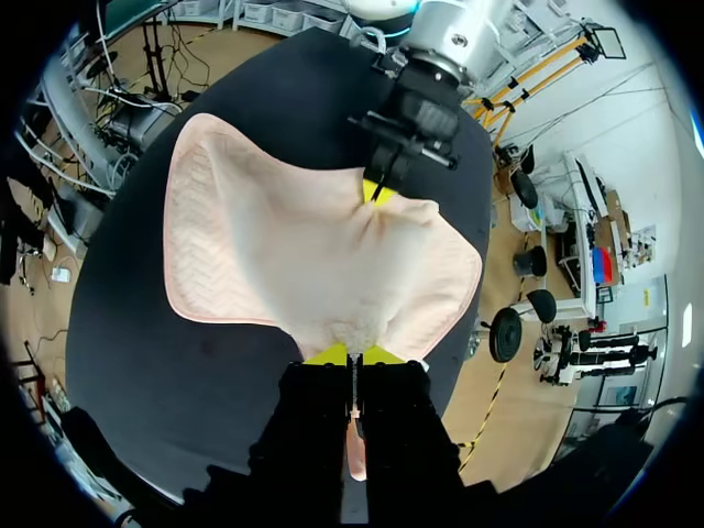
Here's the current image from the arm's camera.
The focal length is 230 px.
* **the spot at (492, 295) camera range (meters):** 1.57
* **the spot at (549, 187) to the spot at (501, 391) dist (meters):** 2.29
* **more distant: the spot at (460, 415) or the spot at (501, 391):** spot at (501, 391)
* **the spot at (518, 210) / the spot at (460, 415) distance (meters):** 1.81
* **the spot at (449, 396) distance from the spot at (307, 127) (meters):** 0.56
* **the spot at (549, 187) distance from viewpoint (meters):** 1.94
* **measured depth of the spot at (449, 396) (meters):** 0.36
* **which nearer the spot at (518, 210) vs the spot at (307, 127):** spot at (307, 127)
